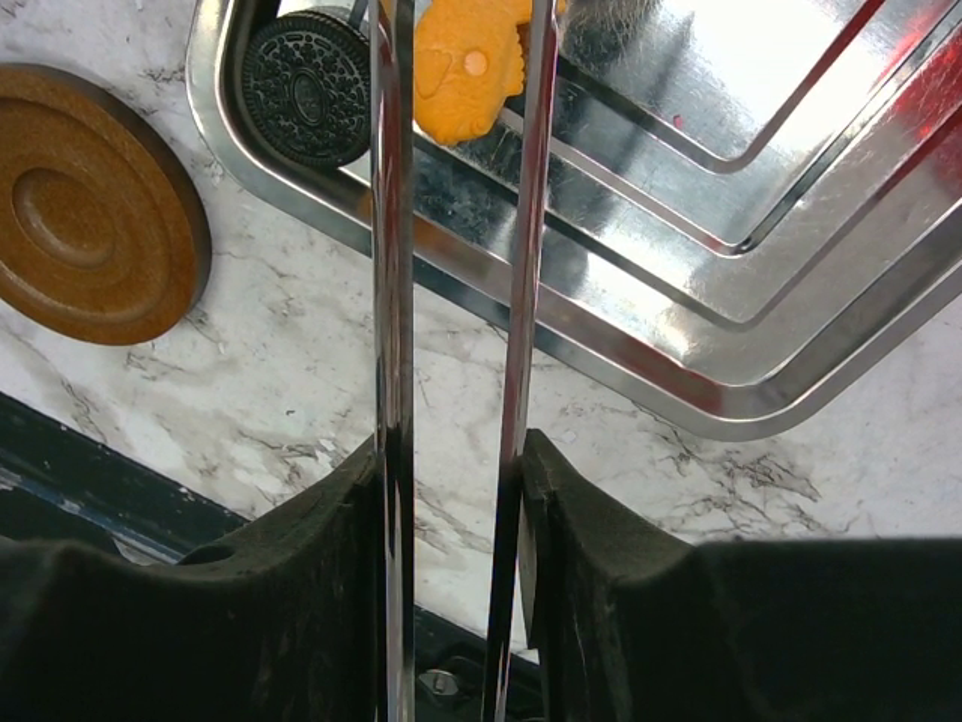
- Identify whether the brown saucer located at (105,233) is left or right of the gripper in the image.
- Left
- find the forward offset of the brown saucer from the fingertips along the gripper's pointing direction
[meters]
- ~0.109 m
